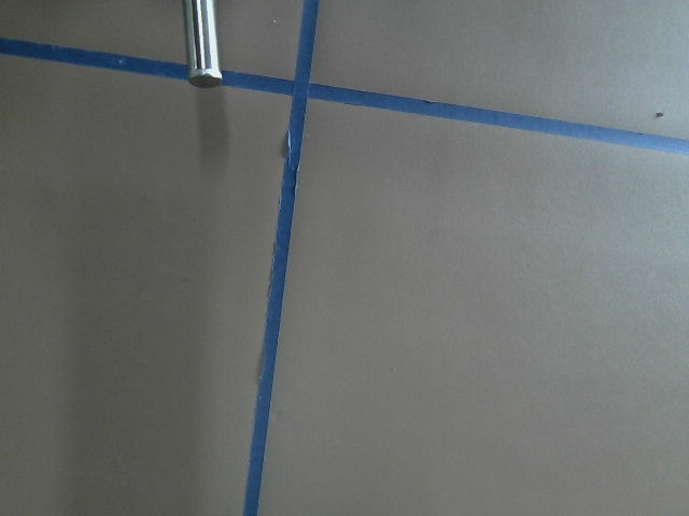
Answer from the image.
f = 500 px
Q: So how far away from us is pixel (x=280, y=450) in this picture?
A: about 0.354 m
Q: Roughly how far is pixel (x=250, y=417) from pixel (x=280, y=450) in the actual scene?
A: about 0.033 m
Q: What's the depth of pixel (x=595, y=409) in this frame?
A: about 0.374 m
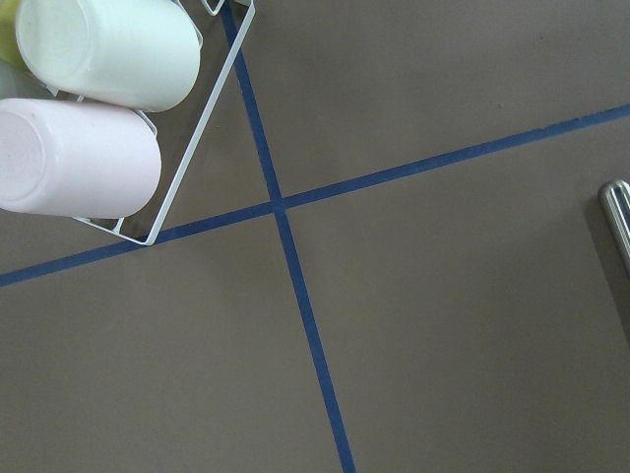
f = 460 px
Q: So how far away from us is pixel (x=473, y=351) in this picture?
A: about 0.377 m
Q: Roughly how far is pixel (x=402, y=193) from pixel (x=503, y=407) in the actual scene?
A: about 0.194 m
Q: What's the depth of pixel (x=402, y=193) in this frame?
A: about 0.388 m
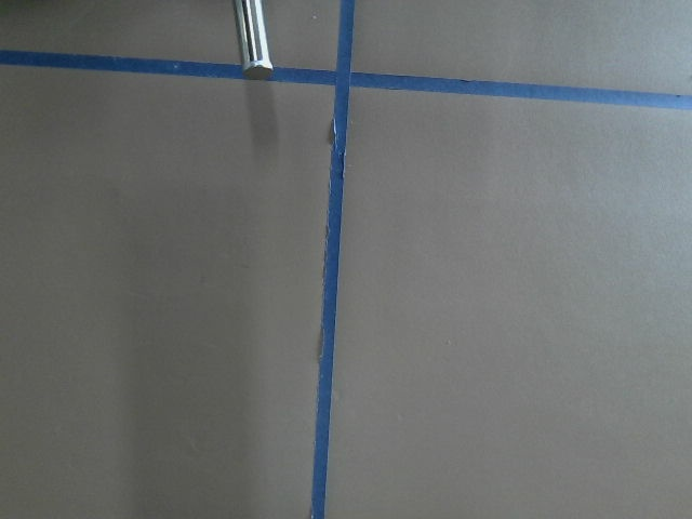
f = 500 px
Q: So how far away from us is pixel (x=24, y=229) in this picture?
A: about 0.354 m
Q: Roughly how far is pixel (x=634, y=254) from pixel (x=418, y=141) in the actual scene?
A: about 0.180 m
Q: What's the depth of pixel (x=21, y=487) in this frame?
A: about 0.360 m
